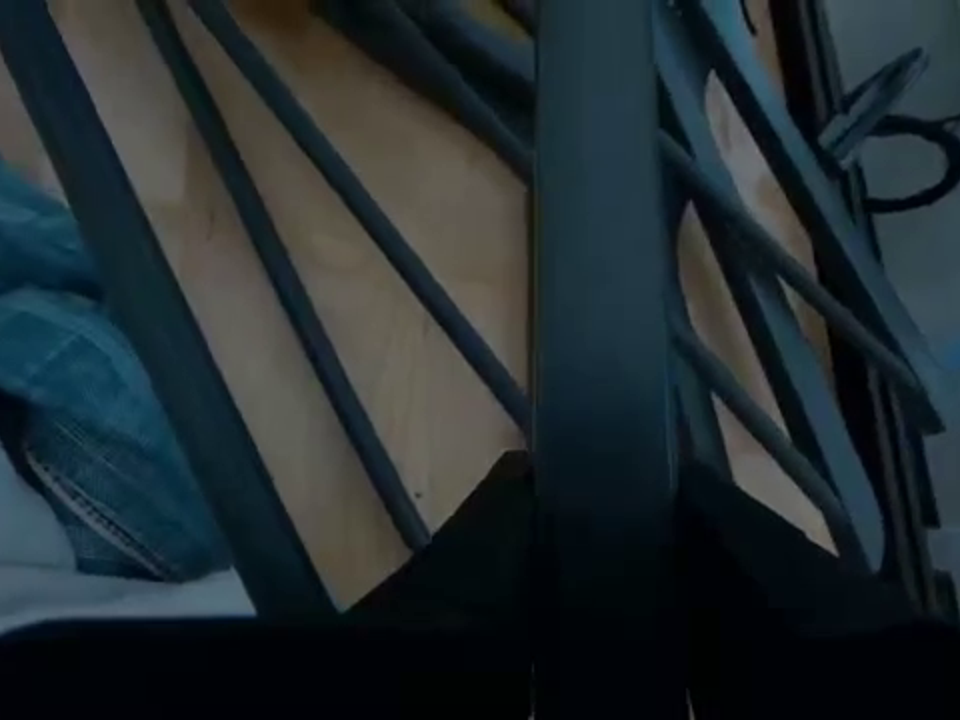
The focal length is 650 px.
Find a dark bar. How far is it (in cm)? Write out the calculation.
Location: (611, 673)
Edges: (537, 362), (669, 357)
Size in pixels = √((669 - 537)² + (362 - 357)²) = 132 px
Real size ≈ 1.7 cm
Distance = focal length · real size / size in pixels = 650 · 1.7 / 132 = 8.4 cm
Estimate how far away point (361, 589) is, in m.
0.23
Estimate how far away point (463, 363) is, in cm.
26.4
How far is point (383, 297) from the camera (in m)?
0.26
